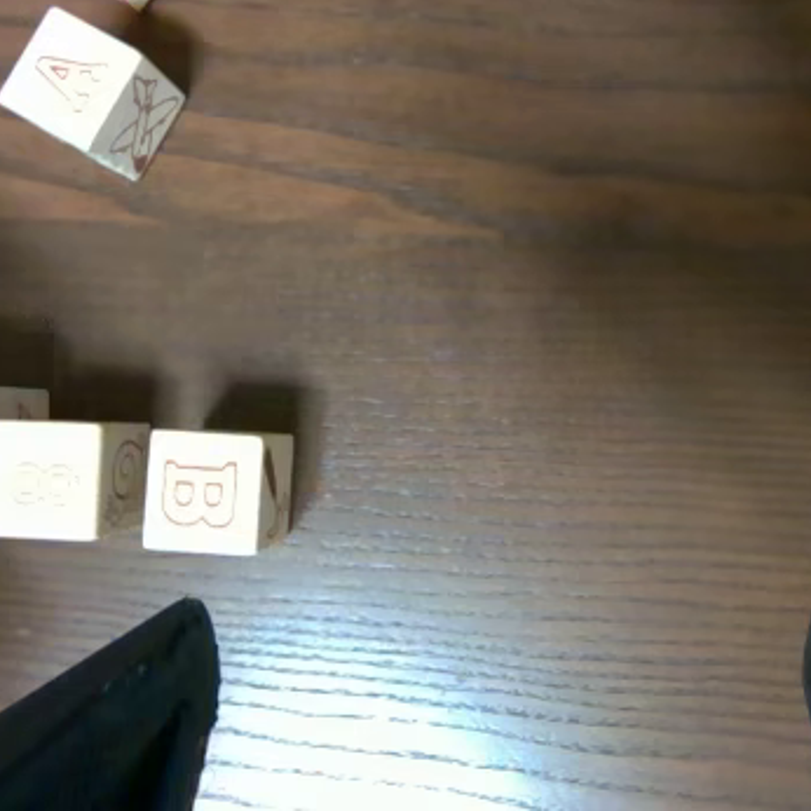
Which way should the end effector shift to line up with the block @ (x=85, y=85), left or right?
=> left
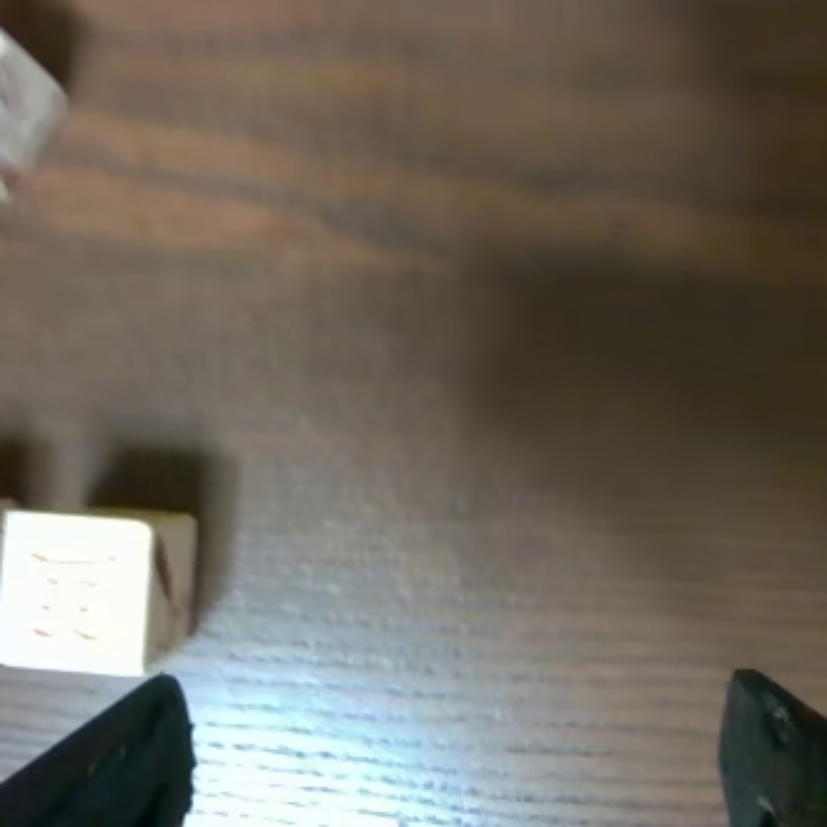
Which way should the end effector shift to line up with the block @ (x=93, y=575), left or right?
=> left
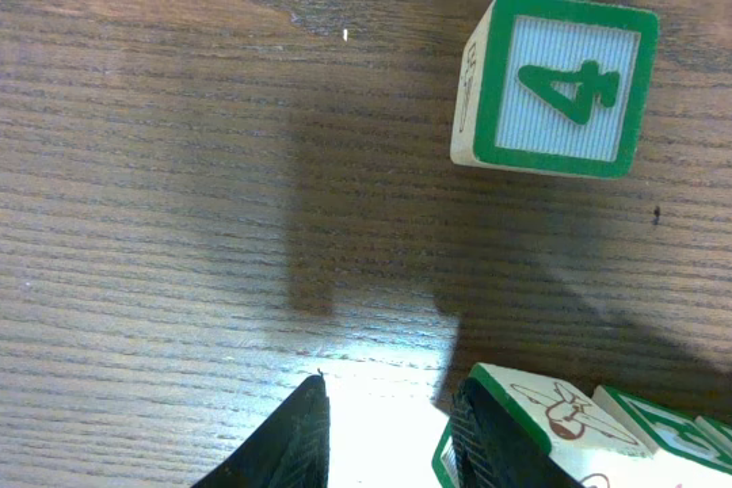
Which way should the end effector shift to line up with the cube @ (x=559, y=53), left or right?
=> right
